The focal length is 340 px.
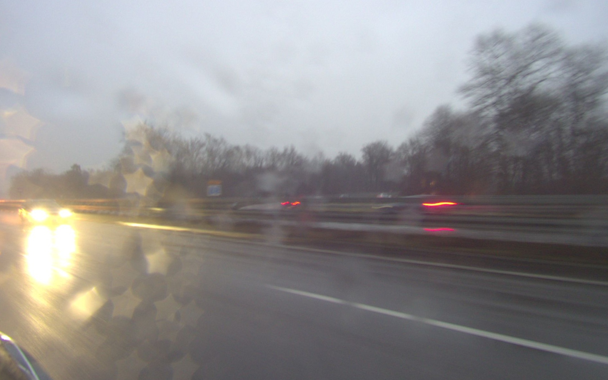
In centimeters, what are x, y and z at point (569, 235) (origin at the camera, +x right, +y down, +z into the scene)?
(628, 105, 818)

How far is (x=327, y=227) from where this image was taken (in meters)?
11.8

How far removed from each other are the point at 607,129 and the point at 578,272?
3184 centimetres

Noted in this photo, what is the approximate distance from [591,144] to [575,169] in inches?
164

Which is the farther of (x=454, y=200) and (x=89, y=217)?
(x=89, y=217)

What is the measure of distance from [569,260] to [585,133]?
32.2 metres

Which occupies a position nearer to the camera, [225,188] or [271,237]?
[271,237]

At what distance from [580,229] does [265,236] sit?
866 cm

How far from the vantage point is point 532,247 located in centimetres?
759

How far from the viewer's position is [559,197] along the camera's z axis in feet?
25.2

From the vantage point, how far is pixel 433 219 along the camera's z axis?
9204 millimetres

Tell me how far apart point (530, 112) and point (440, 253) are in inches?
1461

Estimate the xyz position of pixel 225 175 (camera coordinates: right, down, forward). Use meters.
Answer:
(-9.66, -1.77, 41.12)

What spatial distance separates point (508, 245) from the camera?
799 centimetres

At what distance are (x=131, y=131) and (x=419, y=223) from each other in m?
76.3

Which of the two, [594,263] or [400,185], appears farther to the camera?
[400,185]

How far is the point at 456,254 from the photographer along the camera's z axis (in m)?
8.09

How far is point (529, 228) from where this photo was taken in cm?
784

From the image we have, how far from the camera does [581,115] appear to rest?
118 feet

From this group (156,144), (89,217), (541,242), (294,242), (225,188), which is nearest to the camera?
(541,242)

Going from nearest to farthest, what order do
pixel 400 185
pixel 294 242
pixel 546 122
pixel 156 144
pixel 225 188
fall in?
1. pixel 400 185
2. pixel 294 242
3. pixel 546 122
4. pixel 225 188
5. pixel 156 144

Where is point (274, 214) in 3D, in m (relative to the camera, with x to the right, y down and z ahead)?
(-1.14, 0.89, 12.84)

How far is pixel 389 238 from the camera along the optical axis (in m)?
9.87
